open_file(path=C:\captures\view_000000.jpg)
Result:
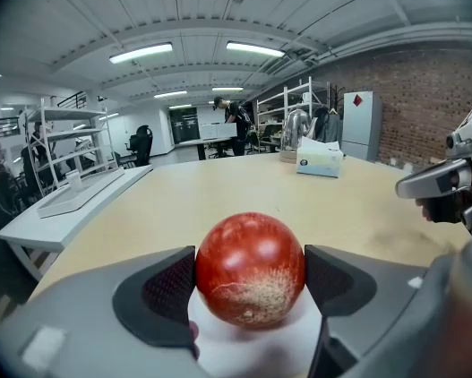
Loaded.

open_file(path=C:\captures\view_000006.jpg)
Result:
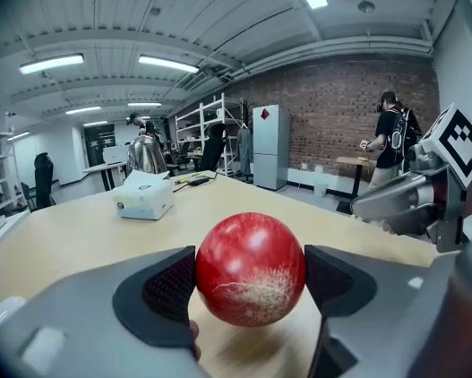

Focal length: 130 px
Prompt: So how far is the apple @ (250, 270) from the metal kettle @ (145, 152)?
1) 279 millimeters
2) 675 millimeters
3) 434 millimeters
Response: 3

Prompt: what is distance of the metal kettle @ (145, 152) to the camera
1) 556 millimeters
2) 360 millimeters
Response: 2

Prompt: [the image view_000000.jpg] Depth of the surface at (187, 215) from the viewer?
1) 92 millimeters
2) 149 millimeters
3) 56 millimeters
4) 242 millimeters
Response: 4

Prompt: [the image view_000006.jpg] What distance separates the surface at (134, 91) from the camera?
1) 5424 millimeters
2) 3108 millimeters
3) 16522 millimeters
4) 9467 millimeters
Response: 2

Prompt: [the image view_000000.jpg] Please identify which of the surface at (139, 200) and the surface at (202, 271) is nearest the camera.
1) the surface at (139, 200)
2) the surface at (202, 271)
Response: 2

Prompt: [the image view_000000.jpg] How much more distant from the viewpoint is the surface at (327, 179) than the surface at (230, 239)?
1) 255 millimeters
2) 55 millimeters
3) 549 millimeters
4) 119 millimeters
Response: 1

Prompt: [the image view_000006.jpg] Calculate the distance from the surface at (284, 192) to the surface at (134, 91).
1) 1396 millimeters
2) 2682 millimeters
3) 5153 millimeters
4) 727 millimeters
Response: 3

